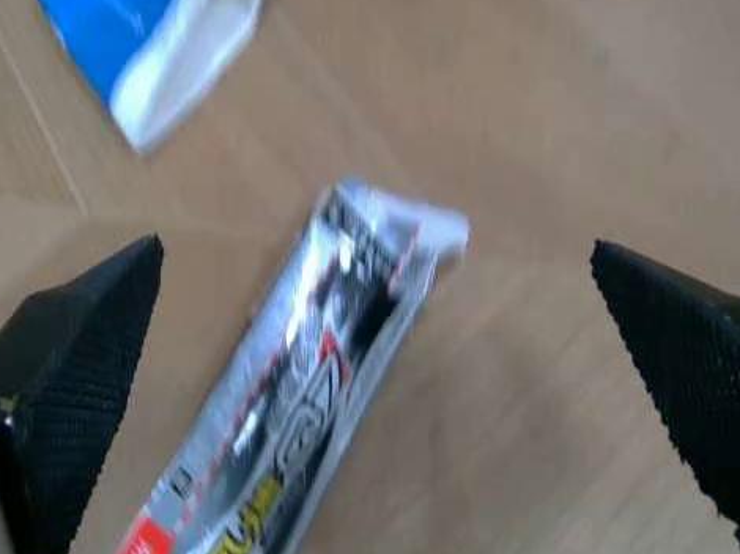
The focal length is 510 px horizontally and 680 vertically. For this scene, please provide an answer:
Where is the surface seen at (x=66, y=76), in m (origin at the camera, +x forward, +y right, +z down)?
(0.311, -0.200, -0.099)

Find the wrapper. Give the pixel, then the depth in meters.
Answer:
(296, 428), 0.221 meters

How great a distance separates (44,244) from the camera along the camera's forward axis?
0.914ft

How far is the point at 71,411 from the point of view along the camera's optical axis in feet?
0.261

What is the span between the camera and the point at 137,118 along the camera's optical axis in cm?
26.6

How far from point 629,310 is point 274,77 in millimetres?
256

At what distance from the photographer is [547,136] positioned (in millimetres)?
318

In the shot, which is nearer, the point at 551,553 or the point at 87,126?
the point at 551,553

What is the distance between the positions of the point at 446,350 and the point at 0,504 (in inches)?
8.98

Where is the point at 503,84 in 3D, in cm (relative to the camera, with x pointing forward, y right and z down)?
(32.7, 8.4, -9.2)

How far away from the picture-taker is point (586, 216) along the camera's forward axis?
30.3 centimetres

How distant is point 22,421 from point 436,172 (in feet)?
0.860

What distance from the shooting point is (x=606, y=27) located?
1.129ft

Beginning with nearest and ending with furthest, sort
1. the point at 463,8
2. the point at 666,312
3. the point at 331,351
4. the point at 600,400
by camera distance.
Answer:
the point at 666,312
the point at 331,351
the point at 600,400
the point at 463,8

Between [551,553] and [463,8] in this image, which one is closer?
[551,553]

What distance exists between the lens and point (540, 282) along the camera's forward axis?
0.952 feet

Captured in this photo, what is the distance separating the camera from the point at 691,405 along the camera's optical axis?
0.100 meters

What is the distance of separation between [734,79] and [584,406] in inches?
7.83
